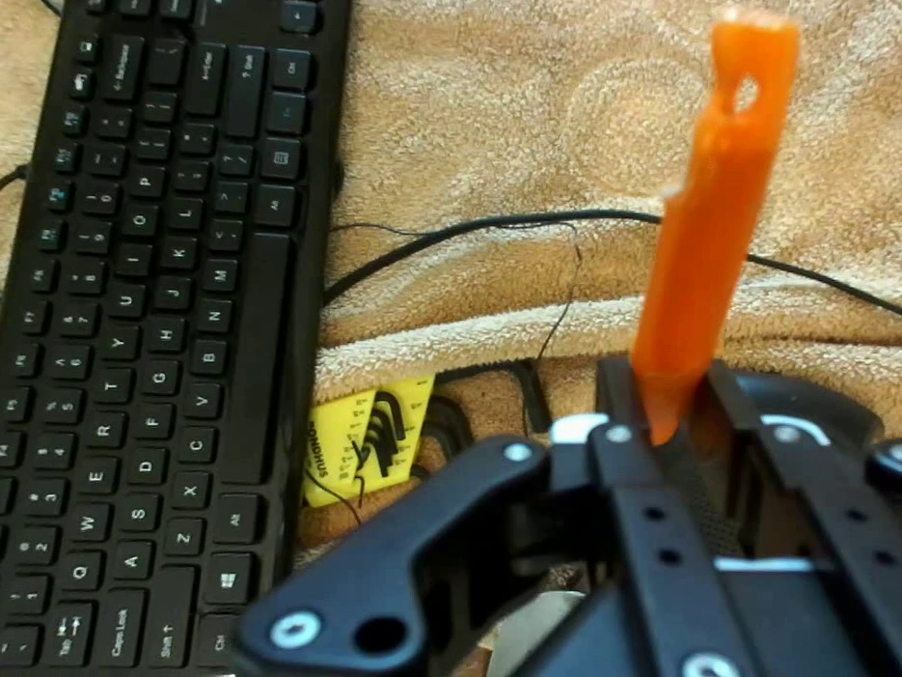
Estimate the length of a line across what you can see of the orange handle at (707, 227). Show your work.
Physical size ≈ 1.6 cm
Edge pixels: (664, 215), (749, 239)
Size in the image = √((749 - 664)² + (239 - 215)²) = 88 px
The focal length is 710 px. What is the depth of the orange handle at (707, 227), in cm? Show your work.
Depth = focal length × physical size / size in the image = 710 × 1.6 / 88 = 12.9 cm
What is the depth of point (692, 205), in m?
0.127
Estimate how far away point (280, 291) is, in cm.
31.8
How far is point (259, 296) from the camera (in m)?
0.317
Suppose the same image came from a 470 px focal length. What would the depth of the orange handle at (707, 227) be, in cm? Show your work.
Depth = focal length × physical size / size in the image = 470 × 1.6 / 88 = 8.5 cm
